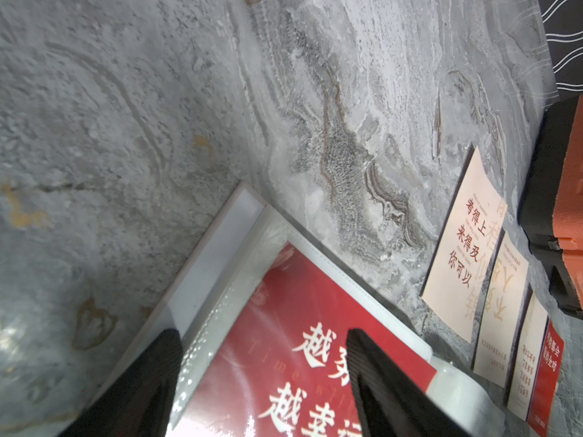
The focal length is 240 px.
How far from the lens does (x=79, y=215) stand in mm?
76

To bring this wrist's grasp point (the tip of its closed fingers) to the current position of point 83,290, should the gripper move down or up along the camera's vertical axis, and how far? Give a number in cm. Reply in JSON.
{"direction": "up", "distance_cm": 2.3}

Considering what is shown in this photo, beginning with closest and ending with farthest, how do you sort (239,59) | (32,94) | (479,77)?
(32,94), (239,59), (479,77)

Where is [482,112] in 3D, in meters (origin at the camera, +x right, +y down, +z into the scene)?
(0.184, -0.097, 0.256)

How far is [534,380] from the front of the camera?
0.385m

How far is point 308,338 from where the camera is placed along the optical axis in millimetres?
127

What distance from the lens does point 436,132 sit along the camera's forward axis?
20.7cm

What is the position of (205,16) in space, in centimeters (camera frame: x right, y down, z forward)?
(-3.6, -7.9, 9.6)

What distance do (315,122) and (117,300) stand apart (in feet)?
0.389

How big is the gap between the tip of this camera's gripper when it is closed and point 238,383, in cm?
2.6

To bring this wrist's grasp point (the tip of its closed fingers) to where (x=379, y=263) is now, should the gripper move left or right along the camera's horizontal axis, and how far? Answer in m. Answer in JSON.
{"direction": "right", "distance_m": 0.068}

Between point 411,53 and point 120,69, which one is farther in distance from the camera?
point 411,53

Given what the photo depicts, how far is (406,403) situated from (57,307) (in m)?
0.106

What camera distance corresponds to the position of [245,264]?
105 mm

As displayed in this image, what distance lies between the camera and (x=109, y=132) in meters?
0.079

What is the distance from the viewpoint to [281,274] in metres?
0.116

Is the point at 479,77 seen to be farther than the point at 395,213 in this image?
Yes

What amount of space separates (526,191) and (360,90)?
0.995 feet

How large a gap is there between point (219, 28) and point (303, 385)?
0.529 ft

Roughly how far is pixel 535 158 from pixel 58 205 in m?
0.472

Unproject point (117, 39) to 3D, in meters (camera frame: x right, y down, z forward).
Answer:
(-0.062, -0.060, 0.078)

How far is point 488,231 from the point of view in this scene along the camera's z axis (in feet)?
0.891

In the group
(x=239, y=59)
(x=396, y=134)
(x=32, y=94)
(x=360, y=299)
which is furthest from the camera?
(x=396, y=134)

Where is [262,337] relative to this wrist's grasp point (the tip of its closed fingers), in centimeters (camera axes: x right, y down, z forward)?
(-0.3, 0.4, 1.5)

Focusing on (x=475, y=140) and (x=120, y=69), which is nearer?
(x=120, y=69)

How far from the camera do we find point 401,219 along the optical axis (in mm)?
185

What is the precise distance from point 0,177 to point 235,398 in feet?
0.369
